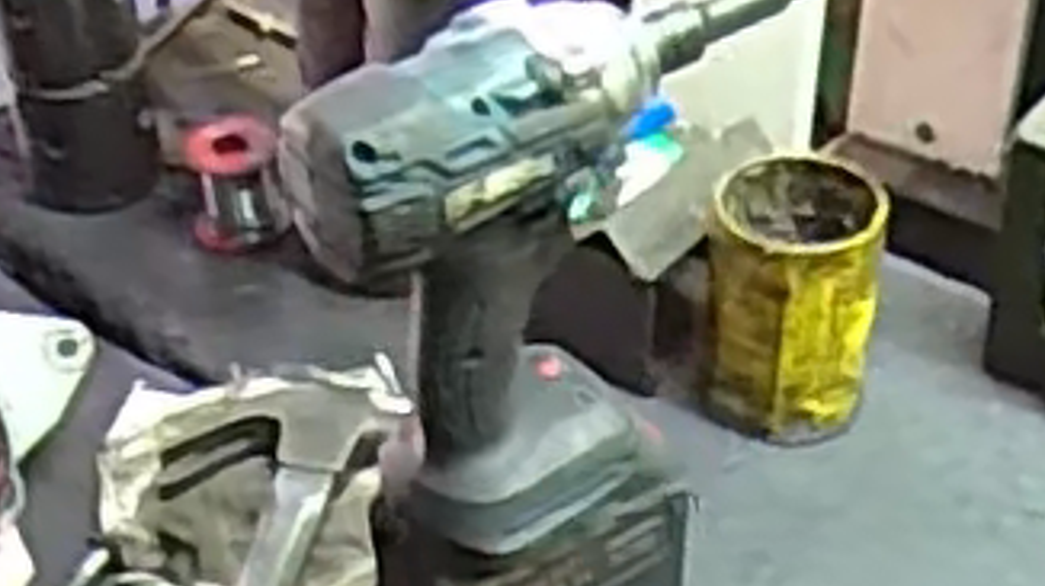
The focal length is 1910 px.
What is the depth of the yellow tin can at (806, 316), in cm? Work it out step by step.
Edge pixels: (806, 153), (771, 442)
True span ~ 13.2 cm
Apparent span = sqrt((806 - 771)**2 + (442 - 153)**2) = 291 px
Depth = focal length * true span / apparent span = 1910 * 13.2 / 291 = 86.6 cm
